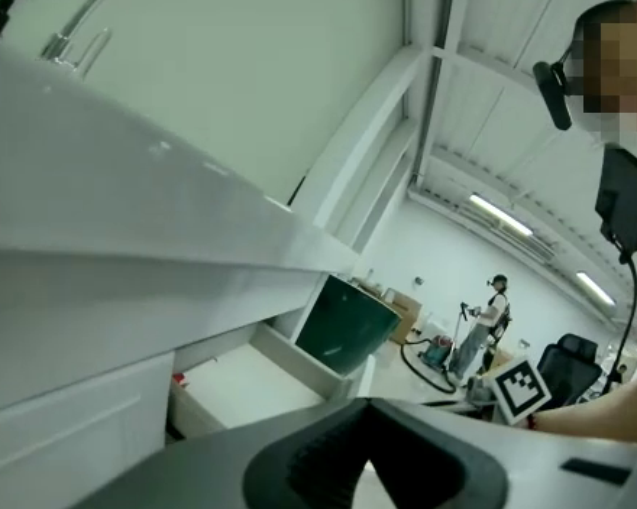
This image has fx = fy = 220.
How much farther away does the point at (388, 363) sit than the drawer at (249, 386)?
1551mm
Measure the straight-line distance from the point at (349, 190) to the drawer at (249, 386).
2075mm
Work out whether the point at (349, 190) or the point at (245, 281) is the more distant one.
The point at (349, 190)
Which has the larger distance to the camera, the point at (175, 242) or the point at (559, 365)?
The point at (559, 365)
